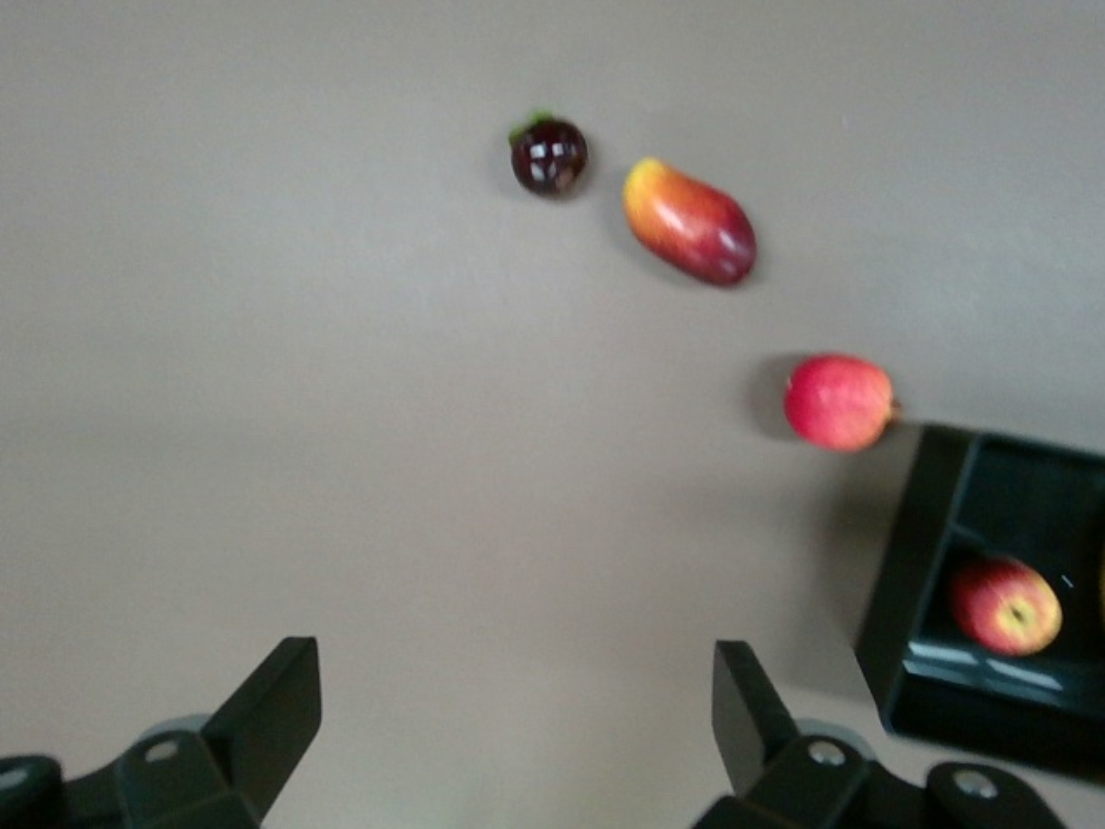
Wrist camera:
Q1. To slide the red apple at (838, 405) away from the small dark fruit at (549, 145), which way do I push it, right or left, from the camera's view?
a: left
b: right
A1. b

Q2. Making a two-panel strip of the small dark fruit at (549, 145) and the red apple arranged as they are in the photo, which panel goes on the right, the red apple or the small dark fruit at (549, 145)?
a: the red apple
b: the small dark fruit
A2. a

